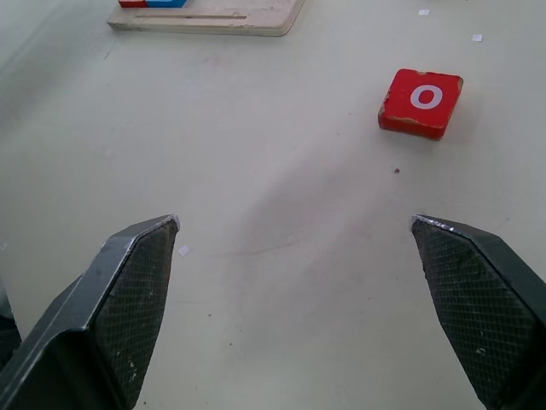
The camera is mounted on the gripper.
Which object has the greater depth, the spot at pixel x=136, y=319 or the spot at pixel x=248, y=79?
[1] the spot at pixel x=248, y=79
[2] the spot at pixel x=136, y=319
[1] the spot at pixel x=248, y=79
The spot at pixel x=476, y=336 nearer to the lens than the spot at pixel x=230, y=162?
[1] No
[2] Yes
[2] Yes
At what distance from the camera does the spot at pixel x=126, y=239 appear?
[1] 0.052 metres
[2] 0.037 metres
[3] 0.074 metres
[4] 0.026 metres
[3] 0.074 metres
The spot at pixel x=89, y=63 closer than the spot at pixel x=470, y=357?
[1] No
[2] Yes
[1] No
Estimate the true distance between the spot at pixel x=476, y=336 and the spot at pixel x=230, y=162.
[1] 0.137 metres
[2] 0.067 metres
[1] 0.137 metres
